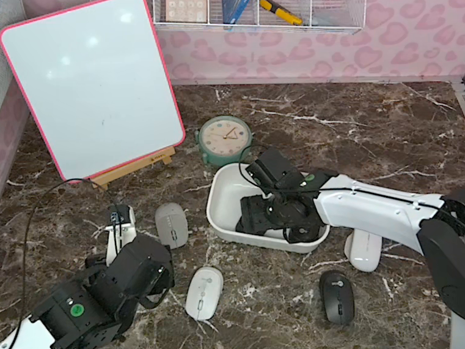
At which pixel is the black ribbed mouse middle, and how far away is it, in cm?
(337, 290), 85.5 cm
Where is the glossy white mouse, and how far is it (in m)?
(364, 254), 0.902 m
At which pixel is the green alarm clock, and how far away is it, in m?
(225, 140), 1.073 m
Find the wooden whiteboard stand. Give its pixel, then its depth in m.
(166, 155), 1.028 m
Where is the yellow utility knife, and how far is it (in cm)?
(288, 17), 99.9 cm
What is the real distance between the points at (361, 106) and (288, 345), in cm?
61.9
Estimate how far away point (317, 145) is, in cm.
109.8
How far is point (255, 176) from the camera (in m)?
0.766
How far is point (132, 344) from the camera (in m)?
0.822
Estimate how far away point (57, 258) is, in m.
0.926
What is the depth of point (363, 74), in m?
1.268
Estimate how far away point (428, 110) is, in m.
1.171
